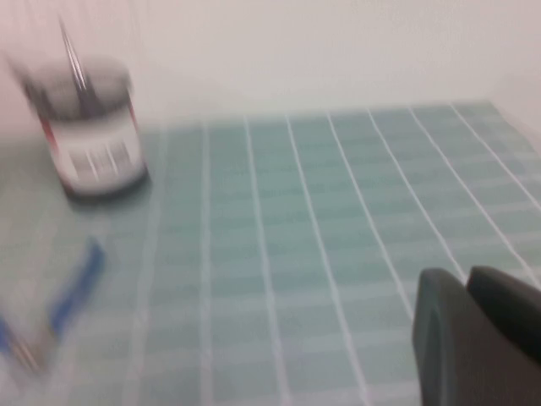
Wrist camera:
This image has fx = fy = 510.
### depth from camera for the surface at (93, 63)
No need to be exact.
59 cm

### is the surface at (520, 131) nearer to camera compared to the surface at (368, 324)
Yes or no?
no

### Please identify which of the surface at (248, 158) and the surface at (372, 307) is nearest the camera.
the surface at (372, 307)

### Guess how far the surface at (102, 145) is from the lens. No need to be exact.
48 cm

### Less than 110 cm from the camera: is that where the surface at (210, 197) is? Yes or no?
yes

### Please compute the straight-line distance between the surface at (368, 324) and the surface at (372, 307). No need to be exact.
2 cm

